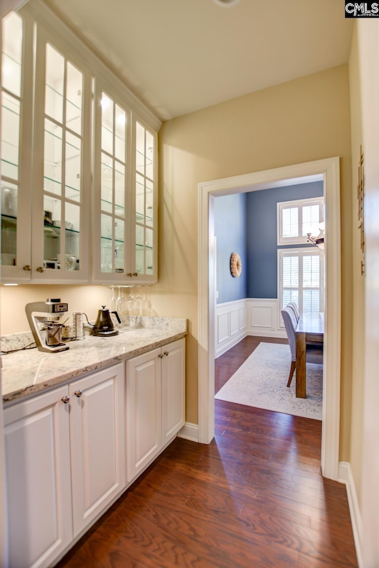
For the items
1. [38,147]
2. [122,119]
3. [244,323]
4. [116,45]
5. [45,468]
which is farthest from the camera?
[244,323]

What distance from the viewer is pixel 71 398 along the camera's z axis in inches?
50.7

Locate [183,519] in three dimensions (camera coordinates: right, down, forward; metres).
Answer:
(-0.04, 1.38, 1.55)

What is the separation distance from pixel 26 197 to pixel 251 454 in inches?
94.9

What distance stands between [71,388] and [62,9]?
6.87 feet

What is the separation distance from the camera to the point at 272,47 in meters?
1.75

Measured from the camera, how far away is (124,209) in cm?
210

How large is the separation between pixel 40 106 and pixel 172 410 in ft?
7.42

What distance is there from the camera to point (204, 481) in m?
1.85

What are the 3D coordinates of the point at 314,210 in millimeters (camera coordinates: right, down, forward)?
(3031, -1792, 6418)

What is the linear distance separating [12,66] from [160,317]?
1.94 meters

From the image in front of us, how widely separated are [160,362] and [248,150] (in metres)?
1.84

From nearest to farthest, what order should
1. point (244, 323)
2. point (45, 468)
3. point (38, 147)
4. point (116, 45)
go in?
point (45, 468)
point (38, 147)
point (116, 45)
point (244, 323)

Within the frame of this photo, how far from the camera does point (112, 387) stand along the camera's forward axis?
5.07ft

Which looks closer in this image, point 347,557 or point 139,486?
point 347,557

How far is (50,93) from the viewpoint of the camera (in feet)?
5.04

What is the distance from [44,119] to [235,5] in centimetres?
125

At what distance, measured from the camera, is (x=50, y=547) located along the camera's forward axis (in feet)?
3.87

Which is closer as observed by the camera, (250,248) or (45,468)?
(45,468)

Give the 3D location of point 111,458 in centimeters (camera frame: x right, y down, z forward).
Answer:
(-45, 101, 153)

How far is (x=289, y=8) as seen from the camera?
4.93 feet

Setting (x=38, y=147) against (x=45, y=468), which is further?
(x=38, y=147)

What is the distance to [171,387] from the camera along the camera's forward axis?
7.11 feet
